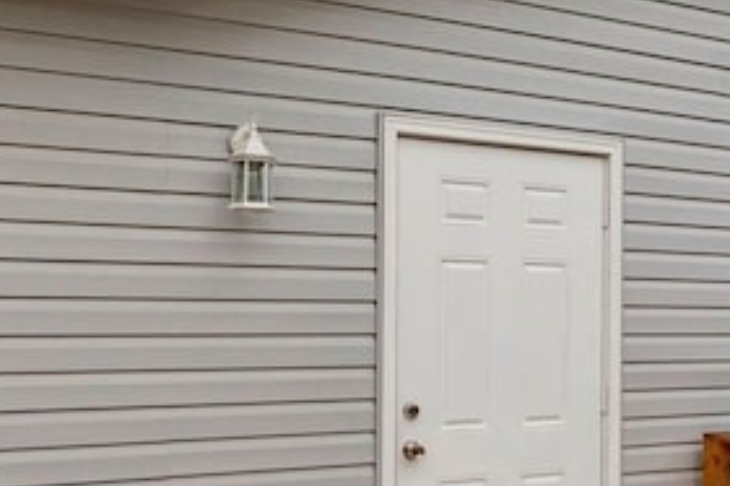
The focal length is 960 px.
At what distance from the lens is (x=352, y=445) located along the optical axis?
10.5 feet

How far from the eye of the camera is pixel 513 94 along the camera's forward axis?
3.58m

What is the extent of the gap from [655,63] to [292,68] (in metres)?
1.55

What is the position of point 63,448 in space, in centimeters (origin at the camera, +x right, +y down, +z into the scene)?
(-90, 62, 286)

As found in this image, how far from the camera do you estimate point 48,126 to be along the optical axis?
2.94 meters

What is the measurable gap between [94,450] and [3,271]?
591mm

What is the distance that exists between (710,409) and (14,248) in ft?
8.93

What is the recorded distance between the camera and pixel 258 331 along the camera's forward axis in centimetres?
311

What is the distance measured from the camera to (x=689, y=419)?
12.4 feet

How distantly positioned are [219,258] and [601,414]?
160 centimetres

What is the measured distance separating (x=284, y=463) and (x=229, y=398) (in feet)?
0.94

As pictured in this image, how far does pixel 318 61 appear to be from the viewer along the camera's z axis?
3276 millimetres

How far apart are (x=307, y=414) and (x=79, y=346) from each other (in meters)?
0.76

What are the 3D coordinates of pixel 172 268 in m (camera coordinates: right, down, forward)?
(-0.60, 0.09, 3.03)

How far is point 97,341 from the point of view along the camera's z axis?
292 centimetres

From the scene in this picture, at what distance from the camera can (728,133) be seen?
3.99 metres

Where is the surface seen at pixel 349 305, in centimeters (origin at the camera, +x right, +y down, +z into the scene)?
(-5, 22, 324)

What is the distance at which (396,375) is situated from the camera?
328cm
